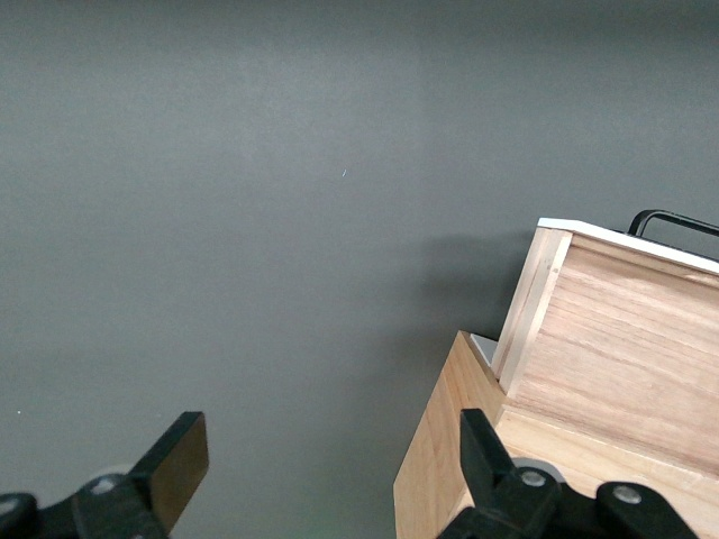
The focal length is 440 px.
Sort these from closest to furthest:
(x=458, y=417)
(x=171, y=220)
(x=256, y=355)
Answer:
1. (x=458, y=417)
2. (x=171, y=220)
3. (x=256, y=355)

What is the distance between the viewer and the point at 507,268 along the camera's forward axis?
1.855 ft

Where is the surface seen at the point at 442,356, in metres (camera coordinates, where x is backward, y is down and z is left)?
(-0.594, 0.112, -0.108)

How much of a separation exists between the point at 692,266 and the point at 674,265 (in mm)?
22

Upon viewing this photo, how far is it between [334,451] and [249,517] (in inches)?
6.92

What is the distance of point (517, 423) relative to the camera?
1.249 ft

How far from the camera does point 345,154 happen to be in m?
0.539

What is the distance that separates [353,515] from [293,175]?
507mm

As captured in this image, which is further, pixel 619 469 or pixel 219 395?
pixel 219 395

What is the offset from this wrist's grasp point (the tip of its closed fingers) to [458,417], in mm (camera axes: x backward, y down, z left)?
(-309, 94, -115)

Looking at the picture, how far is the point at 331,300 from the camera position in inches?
22.85

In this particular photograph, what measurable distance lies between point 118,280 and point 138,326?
0.224 feet

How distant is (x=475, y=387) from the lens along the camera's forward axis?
1.500 ft

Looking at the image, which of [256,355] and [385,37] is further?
[256,355]

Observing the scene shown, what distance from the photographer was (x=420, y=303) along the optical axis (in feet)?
1.899

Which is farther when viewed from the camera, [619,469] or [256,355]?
[256,355]

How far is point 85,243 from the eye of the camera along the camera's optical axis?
572 millimetres

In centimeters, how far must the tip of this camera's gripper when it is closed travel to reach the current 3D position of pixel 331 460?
51.6

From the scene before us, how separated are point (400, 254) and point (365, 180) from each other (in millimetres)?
104

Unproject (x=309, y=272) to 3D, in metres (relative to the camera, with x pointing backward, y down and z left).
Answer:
(-0.573, -0.003, 0.070)

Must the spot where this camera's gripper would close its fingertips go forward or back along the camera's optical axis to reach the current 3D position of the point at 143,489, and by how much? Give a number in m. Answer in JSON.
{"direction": "back", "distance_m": 0.052}

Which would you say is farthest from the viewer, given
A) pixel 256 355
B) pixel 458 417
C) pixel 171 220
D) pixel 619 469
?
pixel 256 355

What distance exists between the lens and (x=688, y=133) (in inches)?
20.60

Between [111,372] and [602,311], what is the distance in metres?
0.636

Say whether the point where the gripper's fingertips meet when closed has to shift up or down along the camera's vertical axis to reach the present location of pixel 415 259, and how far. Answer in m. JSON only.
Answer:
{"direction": "up", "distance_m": 0.081}

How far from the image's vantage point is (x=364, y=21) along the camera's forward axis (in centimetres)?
50.6

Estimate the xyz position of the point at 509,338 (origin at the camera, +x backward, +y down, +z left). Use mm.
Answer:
(-434, 64, -146)
